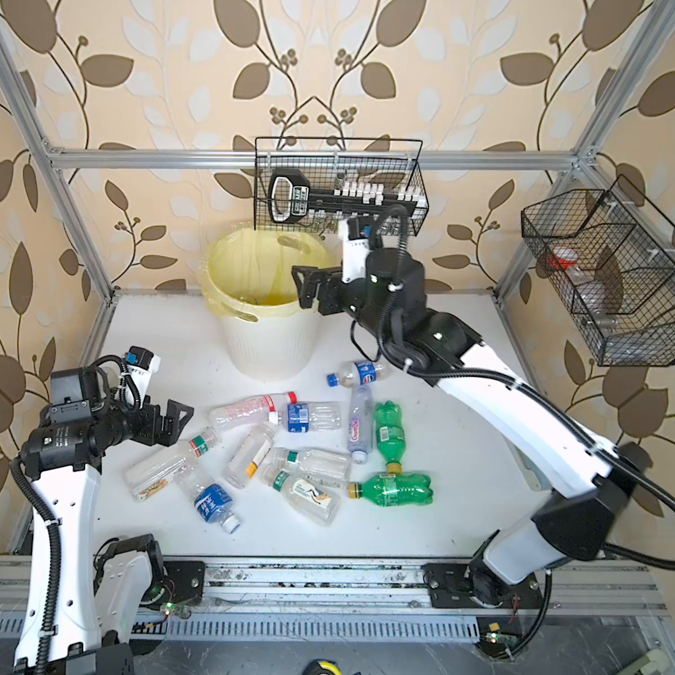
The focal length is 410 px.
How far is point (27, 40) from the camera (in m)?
0.784
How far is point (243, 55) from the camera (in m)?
0.787
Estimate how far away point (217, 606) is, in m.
0.729
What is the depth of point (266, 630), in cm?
71.1
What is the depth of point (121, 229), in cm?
109.6
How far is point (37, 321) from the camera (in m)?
0.937
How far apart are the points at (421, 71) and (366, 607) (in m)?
1.008
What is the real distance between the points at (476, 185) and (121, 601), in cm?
108.3
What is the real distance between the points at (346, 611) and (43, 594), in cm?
53.5
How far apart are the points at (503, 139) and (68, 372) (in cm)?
97.6
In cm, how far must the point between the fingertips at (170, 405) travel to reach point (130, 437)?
12.0
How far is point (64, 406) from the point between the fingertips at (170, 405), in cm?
22.2
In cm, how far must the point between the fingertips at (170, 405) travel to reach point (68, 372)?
22.9
